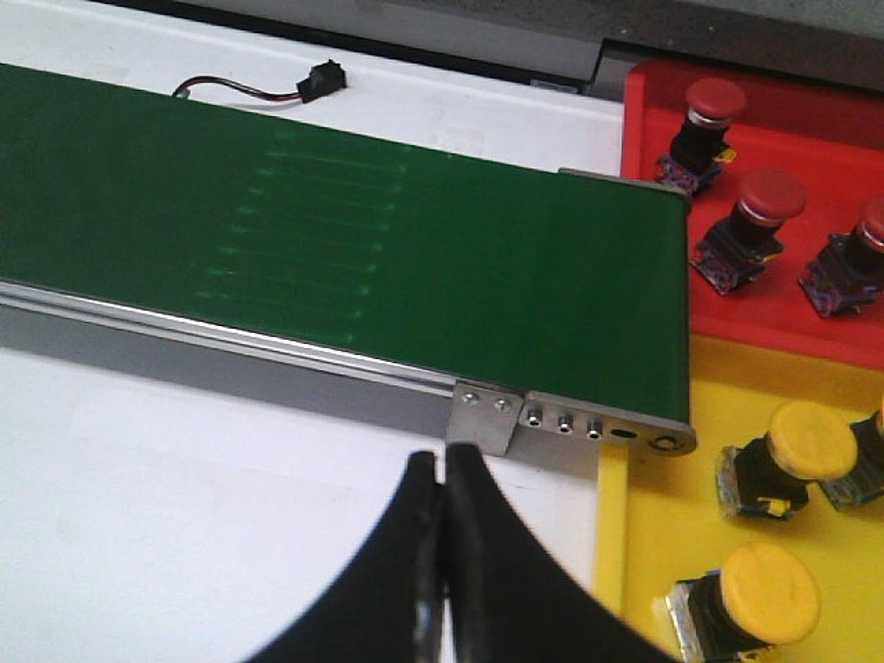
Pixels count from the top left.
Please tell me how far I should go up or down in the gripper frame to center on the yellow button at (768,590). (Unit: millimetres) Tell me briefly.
Move the gripper 119 millimetres down.
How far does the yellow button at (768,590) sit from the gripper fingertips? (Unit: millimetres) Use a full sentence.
The distance from the fingertips to the yellow button at (768,590) is 203 millimetres.
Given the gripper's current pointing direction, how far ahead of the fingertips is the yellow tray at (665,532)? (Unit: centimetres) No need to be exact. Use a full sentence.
Looking down the gripper's axis, the fingertips are behind the yellow tray at (665,532) by 19 centimetres.
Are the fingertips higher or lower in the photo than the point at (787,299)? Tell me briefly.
The fingertips are lower in the photo.
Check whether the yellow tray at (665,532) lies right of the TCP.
yes
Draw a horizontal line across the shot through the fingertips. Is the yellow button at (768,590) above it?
No.
